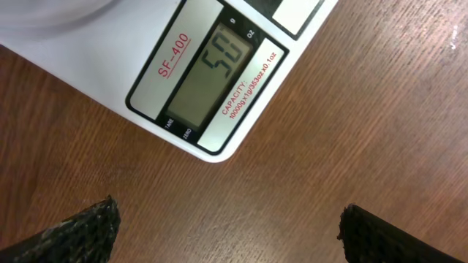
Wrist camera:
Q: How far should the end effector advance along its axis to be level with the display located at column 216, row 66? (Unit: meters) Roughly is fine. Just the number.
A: 0.05
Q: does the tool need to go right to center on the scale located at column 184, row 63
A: No
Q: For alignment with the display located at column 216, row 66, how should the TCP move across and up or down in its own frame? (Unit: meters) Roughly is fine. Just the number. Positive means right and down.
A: [-0.01, -0.05]
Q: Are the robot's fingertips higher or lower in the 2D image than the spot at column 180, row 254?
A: Higher
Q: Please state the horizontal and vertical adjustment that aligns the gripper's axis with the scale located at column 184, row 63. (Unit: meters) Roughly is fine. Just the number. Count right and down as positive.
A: [-0.02, -0.05]
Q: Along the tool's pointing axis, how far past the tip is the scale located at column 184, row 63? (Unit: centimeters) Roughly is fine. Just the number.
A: 5
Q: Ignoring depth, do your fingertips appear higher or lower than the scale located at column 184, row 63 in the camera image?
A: Lower
